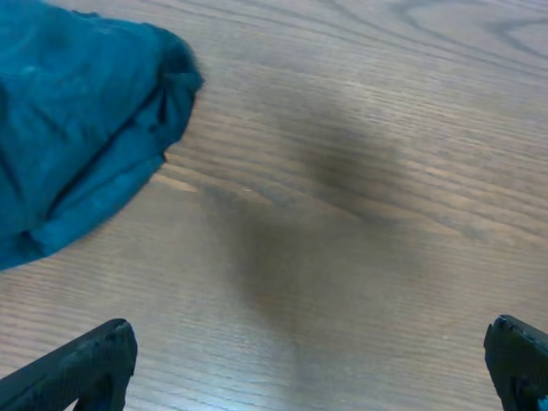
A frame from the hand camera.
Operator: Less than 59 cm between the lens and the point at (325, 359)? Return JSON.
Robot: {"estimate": true}
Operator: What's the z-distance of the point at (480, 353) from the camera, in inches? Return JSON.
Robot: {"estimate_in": 10.3}
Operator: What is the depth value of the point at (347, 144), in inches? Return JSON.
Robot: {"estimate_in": 13.0}
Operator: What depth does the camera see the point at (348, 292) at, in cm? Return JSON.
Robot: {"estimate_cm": 28.1}
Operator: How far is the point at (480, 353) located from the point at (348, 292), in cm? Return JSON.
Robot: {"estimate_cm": 10.8}
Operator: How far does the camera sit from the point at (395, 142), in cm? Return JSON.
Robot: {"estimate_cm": 33.1}
